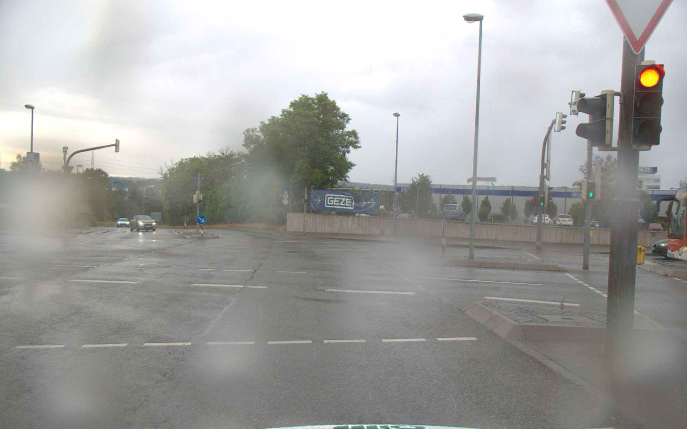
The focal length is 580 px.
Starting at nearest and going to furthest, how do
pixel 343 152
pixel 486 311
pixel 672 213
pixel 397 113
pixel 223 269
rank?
pixel 486 311 → pixel 223 269 → pixel 672 213 → pixel 397 113 → pixel 343 152

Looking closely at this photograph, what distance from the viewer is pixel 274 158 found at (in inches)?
2017

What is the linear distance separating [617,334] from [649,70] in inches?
107

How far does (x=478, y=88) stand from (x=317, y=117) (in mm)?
29752

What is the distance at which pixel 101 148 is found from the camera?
1633 inches

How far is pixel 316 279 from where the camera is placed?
13654 mm

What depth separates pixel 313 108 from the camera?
49036 millimetres

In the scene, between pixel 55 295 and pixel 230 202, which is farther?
pixel 230 202

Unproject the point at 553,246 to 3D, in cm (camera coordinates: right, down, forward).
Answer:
(1127, 189, 3182)

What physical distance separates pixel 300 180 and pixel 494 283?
39751 millimetres

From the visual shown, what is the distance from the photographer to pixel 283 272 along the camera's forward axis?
49.2 feet

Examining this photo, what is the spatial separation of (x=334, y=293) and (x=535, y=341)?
4.88m

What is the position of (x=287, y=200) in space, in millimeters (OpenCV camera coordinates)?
(-5036, -862, 47409)

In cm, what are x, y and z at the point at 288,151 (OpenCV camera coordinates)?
(-546, -518, 5248)

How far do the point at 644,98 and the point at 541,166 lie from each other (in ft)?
86.6

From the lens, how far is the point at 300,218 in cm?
4593

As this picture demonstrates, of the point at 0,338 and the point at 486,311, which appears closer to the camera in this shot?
the point at 0,338

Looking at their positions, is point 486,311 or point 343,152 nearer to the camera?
point 486,311

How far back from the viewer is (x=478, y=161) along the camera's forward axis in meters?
19.9

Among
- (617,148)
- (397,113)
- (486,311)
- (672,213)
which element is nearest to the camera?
(617,148)

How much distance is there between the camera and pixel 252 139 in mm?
58271

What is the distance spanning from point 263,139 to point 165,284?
48.4 meters

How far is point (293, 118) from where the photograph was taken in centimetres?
4917
